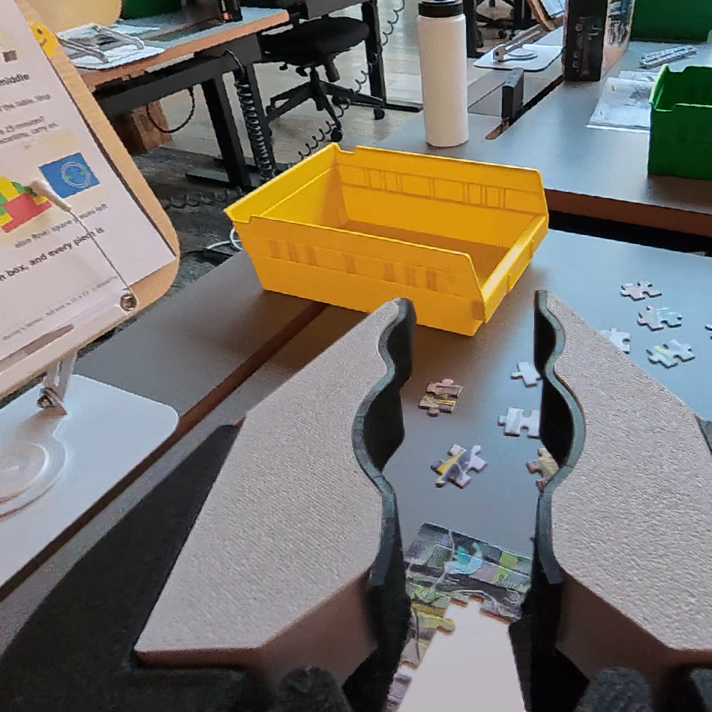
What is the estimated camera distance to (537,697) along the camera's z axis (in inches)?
12.86

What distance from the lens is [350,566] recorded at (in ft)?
0.243

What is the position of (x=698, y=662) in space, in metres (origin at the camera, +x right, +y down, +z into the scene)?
(0.035, 0.032, 0.056)

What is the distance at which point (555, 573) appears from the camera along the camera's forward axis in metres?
0.068

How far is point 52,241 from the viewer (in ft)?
1.488

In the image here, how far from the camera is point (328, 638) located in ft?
0.231

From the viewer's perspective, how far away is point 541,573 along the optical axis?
0.070m

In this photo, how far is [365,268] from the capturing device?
2.028 feet

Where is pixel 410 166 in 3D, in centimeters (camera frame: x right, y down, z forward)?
(7.5, -23.3, 74.7)

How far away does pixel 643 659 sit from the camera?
0.059m

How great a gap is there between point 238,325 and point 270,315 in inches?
1.37

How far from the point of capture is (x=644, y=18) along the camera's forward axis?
1.386m

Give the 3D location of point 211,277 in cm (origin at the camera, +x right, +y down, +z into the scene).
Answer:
(-16.1, -9.4, 77.4)
